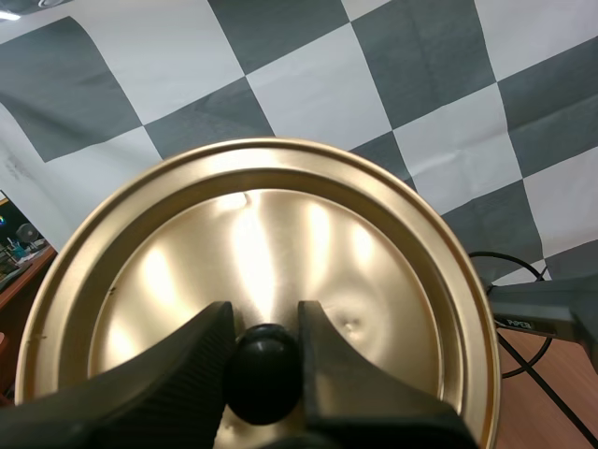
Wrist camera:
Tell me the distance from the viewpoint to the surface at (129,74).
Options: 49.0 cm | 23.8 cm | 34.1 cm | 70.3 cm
49.0 cm
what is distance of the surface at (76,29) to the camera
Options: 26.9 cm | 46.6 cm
46.6 cm
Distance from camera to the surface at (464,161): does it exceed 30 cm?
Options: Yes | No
Yes
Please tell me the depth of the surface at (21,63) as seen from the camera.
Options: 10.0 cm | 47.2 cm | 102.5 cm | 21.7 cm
47.2 cm
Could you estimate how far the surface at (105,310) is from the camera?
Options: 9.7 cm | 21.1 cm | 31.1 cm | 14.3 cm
14.3 cm
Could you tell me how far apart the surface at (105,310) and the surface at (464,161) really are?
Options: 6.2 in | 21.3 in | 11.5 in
21.3 in
